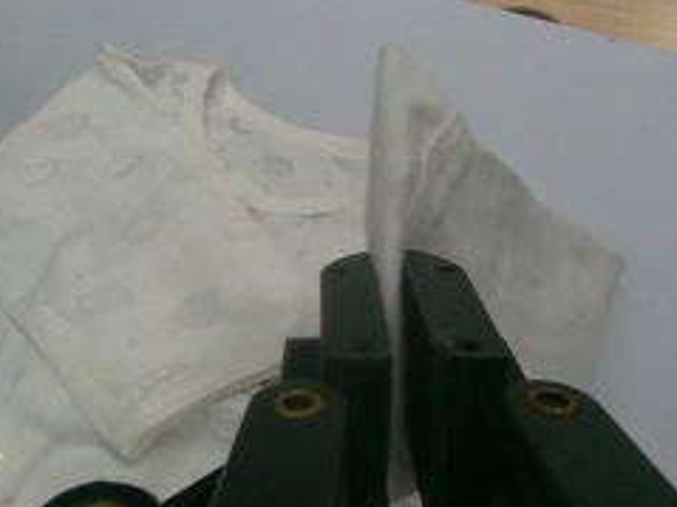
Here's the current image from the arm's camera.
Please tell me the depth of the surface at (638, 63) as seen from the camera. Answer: Around 30.2cm.
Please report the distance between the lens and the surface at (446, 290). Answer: Around 9.6cm.
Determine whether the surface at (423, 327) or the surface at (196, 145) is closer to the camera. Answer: The surface at (423, 327).
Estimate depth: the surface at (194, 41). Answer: Around 33.9cm.
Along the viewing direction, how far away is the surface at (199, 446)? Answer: Around 19.4cm.
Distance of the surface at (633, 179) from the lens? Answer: Around 25.6cm.
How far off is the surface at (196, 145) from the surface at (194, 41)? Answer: Around 9.7cm.
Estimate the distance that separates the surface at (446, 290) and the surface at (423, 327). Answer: Around 1.1cm.
